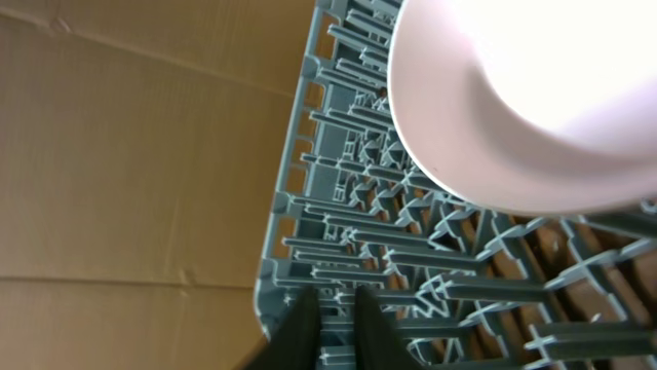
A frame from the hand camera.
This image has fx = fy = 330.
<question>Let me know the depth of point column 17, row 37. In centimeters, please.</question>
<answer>About 46.2 cm from the camera.</answer>
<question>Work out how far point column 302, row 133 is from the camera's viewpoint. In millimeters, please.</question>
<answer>About 461 mm from the camera.</answer>
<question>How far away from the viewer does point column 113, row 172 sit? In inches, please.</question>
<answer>About 21.0 in.</answer>
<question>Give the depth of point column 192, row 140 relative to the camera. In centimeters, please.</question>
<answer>It's 57.5 cm away.</answer>
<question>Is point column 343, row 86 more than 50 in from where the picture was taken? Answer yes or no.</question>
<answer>No</answer>
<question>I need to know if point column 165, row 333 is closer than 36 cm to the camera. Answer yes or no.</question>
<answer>No</answer>
